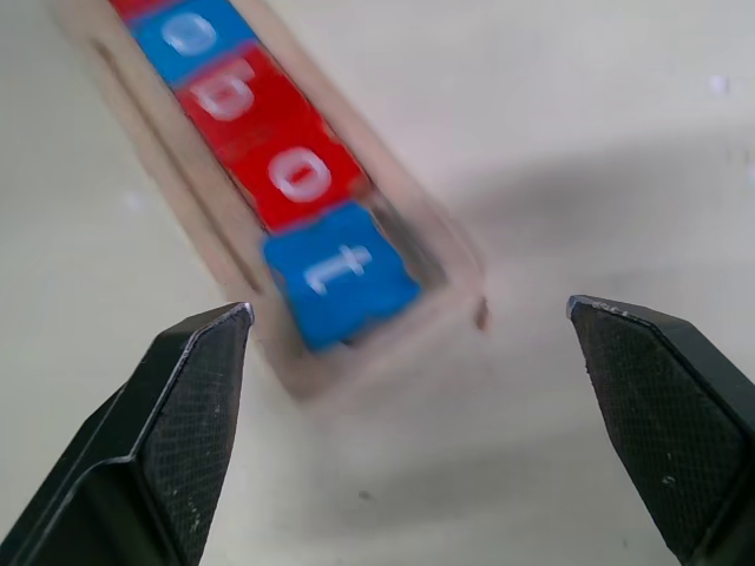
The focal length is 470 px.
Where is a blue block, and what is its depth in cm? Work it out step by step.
Pixel: (342, 277)
Edges: (286, 297), (392, 248)
Size in the image = sqrt((392 - 286)^2 + (297 - 248)^2) = 117 px
Physical size: about 3.1 cm
Distance = focal length * physical size / size in the image = 470 * 3.1 / 117 = 12.5 cm
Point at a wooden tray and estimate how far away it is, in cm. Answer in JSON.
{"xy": [216, 217], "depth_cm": 13.5}
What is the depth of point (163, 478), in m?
0.061
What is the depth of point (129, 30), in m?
0.153
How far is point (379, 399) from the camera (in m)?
0.117
